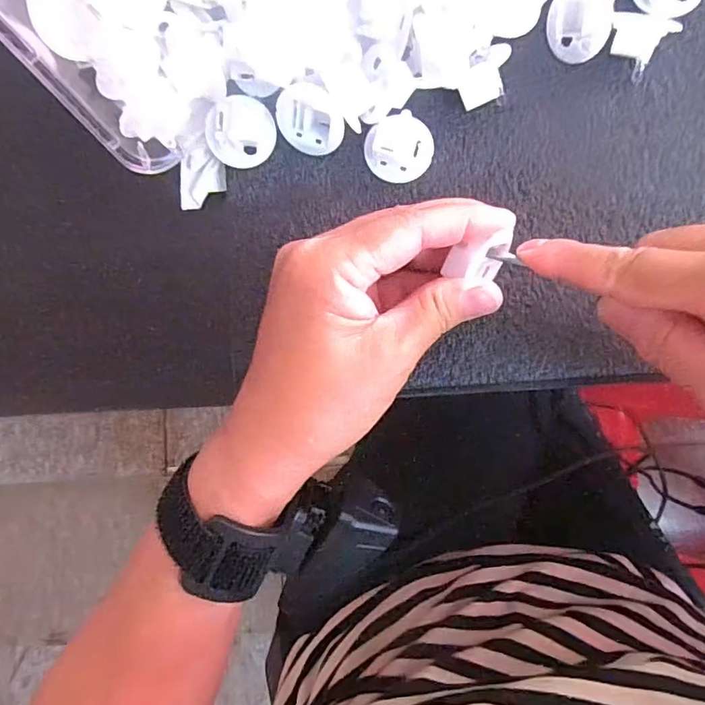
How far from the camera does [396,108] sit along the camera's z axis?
0.811 ft

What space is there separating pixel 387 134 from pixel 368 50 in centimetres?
3.8

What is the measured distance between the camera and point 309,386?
7.51 inches

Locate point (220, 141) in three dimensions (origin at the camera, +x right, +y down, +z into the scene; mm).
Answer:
(-64, -102, 250)

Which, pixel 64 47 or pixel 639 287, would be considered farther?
pixel 64 47

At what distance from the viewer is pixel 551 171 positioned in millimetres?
250

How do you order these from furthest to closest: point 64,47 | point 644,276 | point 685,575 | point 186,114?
point 685,575, point 186,114, point 64,47, point 644,276

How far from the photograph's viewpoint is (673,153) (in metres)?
0.246

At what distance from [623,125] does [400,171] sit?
0.357 feet

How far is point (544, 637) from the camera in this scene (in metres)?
0.282

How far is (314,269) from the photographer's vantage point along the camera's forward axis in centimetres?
18.7

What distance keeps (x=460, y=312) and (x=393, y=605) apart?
0.222 m

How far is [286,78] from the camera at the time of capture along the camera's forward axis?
235 mm

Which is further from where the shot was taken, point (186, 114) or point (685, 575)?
point (685, 575)

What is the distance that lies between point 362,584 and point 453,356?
20.5 cm

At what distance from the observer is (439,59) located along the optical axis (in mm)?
244

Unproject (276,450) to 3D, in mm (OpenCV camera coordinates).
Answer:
(-29, 37, 193)

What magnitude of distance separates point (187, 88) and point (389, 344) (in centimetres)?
15.5

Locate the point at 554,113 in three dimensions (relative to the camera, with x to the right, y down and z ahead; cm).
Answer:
(9.9, -11.7, 25.2)

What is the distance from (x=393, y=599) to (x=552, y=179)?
271 mm

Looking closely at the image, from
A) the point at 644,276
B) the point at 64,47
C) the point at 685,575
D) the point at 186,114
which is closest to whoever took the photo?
the point at 644,276

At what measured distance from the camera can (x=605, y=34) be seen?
238mm
